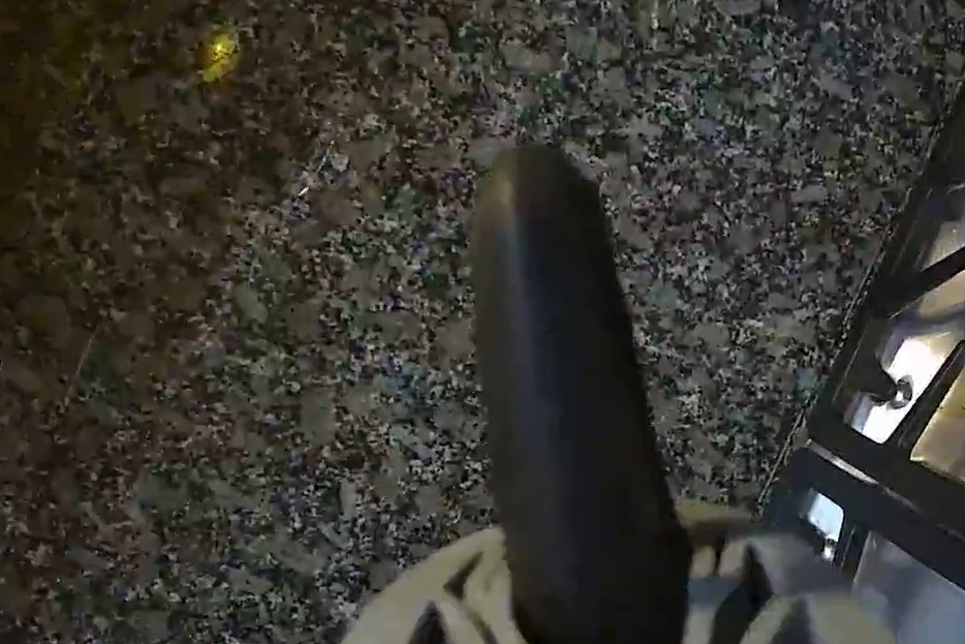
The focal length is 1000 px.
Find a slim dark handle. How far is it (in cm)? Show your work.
Position in the image: (582, 499)
Edge pixels: (494, 490), (660, 460)
Apparent span = sqrt((660 - 494)^2 + (490 - 460)^2) = 169 px
Actual span ≈ 1.7 cm
Distance = focal length * actual span / apparent span = 1000 * 1.7 / 169 = 10.1 cm
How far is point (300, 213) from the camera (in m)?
0.491
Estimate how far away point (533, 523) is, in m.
0.101
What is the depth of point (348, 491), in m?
0.500
